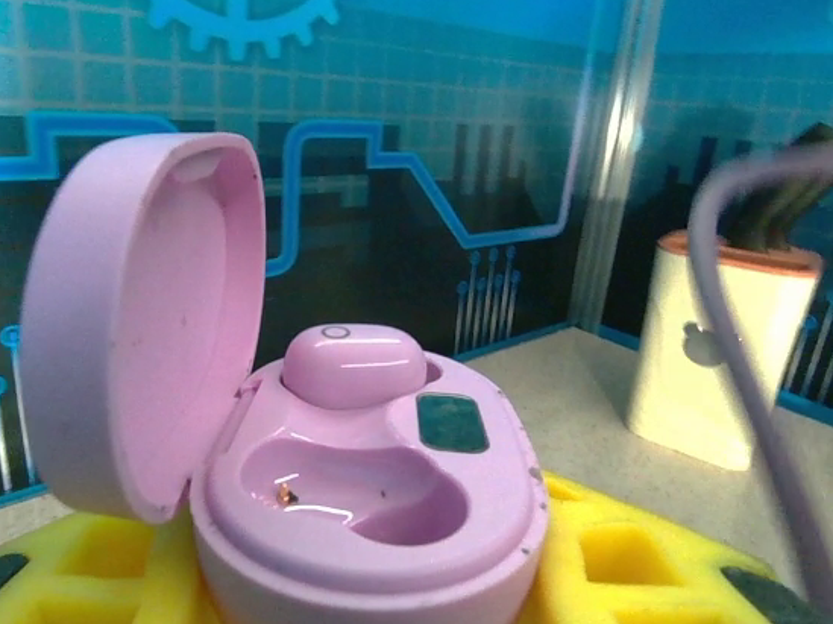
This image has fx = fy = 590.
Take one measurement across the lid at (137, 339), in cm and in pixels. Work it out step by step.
Physical size ≈ 3.7 cm
Edge pixels: (117, 514), (162, 135)
Size in the image = sqrt((162 - 117)^2 + (514 - 135)^2) = 382 px
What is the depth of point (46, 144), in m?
0.44
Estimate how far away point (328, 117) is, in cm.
58.9
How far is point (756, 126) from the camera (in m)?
0.75
